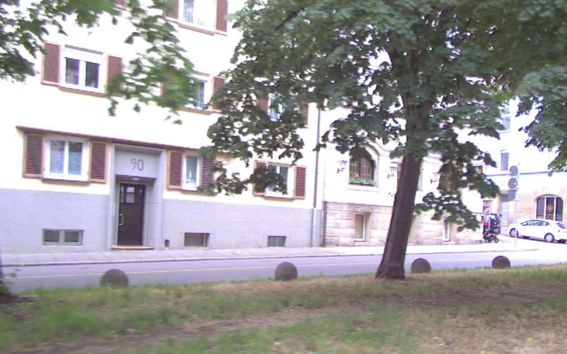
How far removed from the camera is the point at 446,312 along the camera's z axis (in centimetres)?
616

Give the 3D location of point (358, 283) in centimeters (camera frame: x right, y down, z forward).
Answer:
(131, 180, 839)

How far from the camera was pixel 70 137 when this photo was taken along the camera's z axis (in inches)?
657

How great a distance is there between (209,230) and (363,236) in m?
8.13

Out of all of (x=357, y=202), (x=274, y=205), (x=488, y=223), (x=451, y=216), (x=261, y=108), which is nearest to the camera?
(x=451, y=216)

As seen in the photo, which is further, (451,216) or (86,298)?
(86,298)

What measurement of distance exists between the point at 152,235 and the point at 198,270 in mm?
6720

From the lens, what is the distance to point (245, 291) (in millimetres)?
6982

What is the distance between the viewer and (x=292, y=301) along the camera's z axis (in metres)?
6.58

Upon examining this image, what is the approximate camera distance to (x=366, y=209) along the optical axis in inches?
919

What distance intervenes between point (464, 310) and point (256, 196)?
14.3 m

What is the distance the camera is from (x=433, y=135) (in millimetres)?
5597

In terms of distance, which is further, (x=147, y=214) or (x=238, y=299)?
(x=147, y=214)

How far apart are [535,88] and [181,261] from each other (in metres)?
11.3

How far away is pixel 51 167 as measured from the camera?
1653cm

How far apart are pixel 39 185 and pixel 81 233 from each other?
2019 millimetres

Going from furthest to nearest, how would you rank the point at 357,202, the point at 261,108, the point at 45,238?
the point at 357,202
the point at 45,238
the point at 261,108

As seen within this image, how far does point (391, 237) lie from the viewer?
1001cm

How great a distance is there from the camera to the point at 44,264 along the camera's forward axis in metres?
12.6

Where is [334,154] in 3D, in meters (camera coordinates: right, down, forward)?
(2.30, -0.96, 22.35)

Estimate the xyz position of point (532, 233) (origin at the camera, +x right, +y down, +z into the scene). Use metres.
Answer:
(17.15, 3.75, 33.32)

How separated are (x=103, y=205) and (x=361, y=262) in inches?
360
